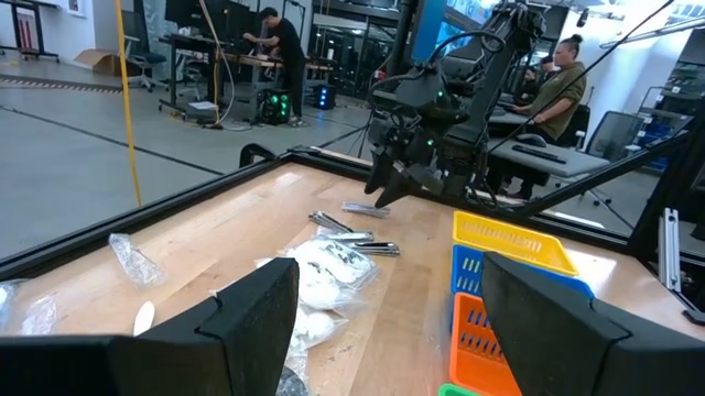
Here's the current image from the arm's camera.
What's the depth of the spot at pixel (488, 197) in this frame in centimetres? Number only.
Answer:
79.4
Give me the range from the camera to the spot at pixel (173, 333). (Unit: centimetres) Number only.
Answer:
5.9
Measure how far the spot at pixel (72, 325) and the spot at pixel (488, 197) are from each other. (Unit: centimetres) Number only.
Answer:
74.0
